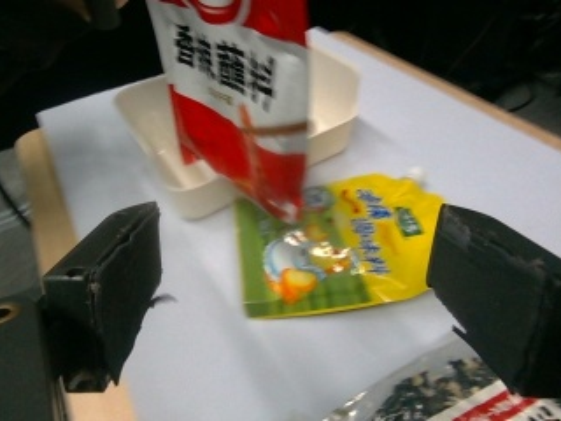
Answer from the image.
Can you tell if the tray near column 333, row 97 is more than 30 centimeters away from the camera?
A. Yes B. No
A.
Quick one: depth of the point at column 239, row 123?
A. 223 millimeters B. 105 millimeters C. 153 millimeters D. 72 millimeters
A.
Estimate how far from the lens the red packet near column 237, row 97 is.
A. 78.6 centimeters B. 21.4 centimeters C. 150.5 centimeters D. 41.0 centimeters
B.
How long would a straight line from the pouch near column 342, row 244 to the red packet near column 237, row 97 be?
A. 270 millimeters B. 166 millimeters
B.
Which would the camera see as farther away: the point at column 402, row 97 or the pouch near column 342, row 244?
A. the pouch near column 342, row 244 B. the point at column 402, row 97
B.
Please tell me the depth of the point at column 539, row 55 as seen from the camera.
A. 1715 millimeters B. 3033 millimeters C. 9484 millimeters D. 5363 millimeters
A.
